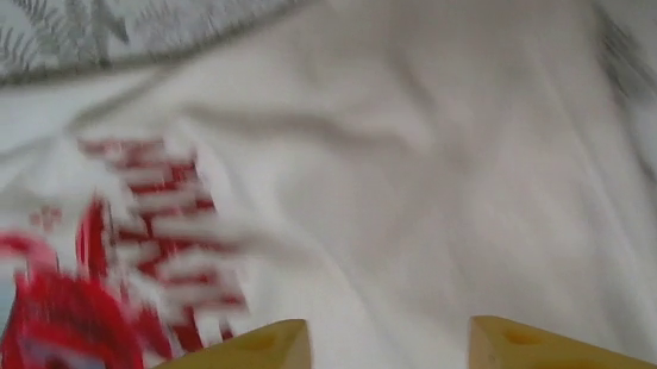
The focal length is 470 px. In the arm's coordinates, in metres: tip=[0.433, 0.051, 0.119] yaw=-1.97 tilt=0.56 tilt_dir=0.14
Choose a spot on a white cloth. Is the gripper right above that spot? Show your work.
White cloth: at (417, 158)
Spot straight below the gripper: (464, 256)
Error right in the image ≈ -0.018 m
Error up in the image ≈ 0.040 m
Image right, in the arm's axes = (cos(yaw), sin(yaw)) = (cos(-1.97), sin(-1.97)) = (-0.389, -0.921)
Image up, in the arm's axes = (-sin(yaw), cos(yaw)) = (0.921, -0.389)
Move = error right × image right + error up × image up = -0.018 × (-0.389, -0.921) + 0.040 × (0.921, -0.389) = (0.044, 0.001) m
Target = tip + move = (0.433, 0.051) + (0.044, 0.001) = (0.477, 0.052) m
Distance to move = √(0.044² + 0.001²) = 0.044 m
Lined up (within 0.02 m)? 0.044 ≥ 0.02, so no
